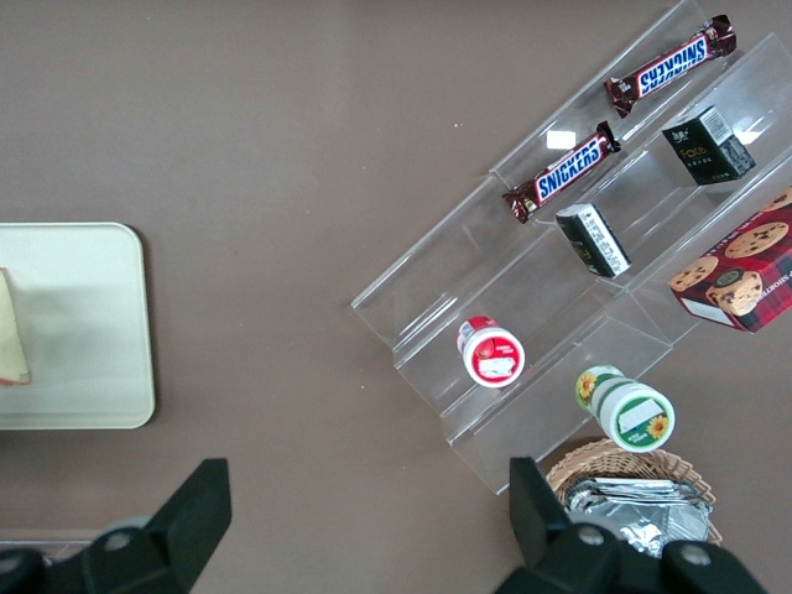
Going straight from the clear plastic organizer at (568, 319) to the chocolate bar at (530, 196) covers 18.0 cm.
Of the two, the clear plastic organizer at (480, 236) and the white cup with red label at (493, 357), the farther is the clear plastic organizer.
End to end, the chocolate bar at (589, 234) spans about 7.6 cm.
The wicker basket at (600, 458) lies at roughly 61.8 cm from the camera.
